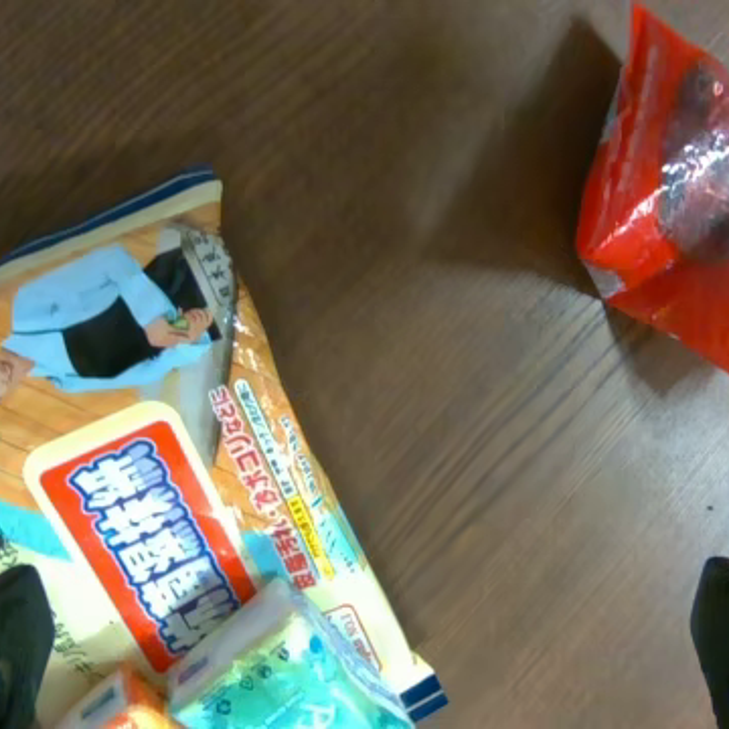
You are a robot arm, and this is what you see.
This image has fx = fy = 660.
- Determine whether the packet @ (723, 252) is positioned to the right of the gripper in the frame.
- yes
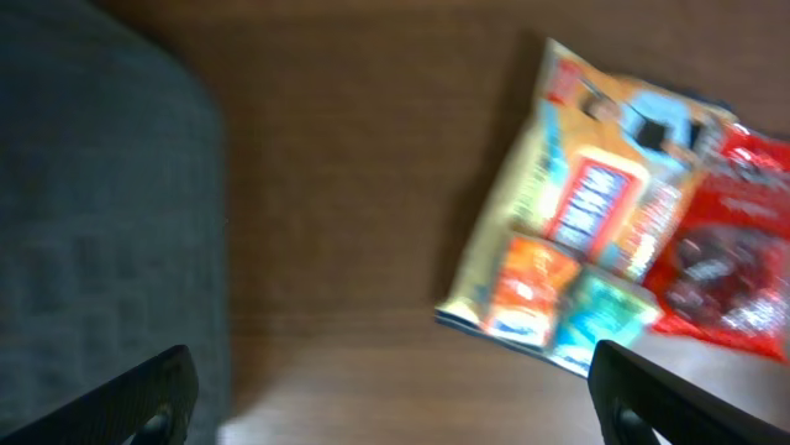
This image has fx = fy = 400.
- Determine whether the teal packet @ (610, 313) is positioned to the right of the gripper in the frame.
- yes
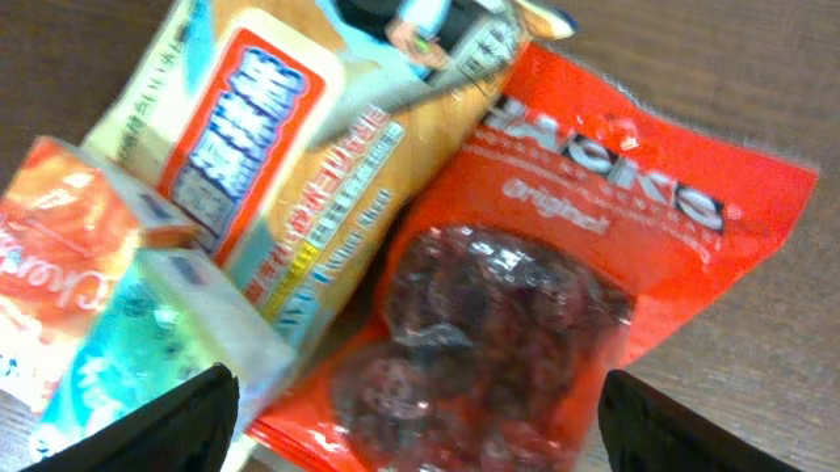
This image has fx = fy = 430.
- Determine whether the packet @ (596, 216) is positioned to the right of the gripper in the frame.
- yes
